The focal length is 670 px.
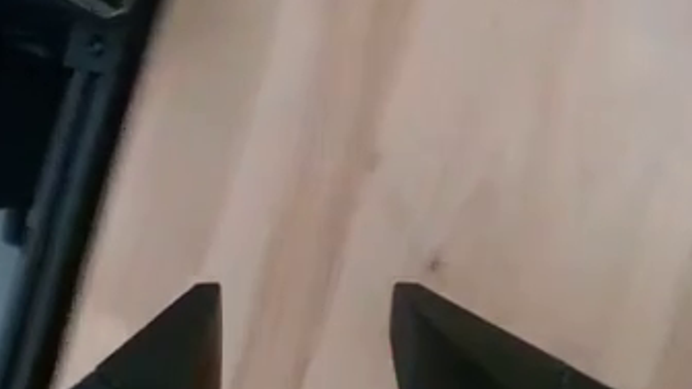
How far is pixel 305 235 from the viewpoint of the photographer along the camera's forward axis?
0.688ft

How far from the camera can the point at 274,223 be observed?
21.3 cm

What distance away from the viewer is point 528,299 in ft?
0.63

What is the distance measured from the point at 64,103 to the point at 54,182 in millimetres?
32

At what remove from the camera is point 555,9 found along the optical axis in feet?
0.66

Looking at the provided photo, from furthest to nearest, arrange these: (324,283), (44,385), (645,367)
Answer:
(44,385), (324,283), (645,367)

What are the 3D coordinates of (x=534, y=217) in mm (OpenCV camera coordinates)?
(51, 6, 194)

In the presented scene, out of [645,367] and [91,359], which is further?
[91,359]

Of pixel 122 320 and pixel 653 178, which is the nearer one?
pixel 653 178

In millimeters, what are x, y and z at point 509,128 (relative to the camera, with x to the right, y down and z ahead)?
(46, -19, 199)

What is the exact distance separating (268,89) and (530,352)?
15.5 cm

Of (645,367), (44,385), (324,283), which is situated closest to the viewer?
(645,367)

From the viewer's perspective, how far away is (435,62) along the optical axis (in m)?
0.21

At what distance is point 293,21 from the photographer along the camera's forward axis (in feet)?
0.73

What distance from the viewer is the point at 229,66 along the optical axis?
0.23 meters

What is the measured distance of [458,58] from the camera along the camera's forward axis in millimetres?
207

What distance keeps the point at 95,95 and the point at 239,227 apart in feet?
0.27

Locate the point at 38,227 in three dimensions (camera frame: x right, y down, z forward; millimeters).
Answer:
(-118, 13, 241)

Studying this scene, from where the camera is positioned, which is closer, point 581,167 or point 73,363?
point 581,167

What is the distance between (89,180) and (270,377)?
0.10 metres

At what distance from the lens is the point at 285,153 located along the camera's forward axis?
0.21 metres

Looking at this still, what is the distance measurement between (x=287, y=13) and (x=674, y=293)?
0.14 m

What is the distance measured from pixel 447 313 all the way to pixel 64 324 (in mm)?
187
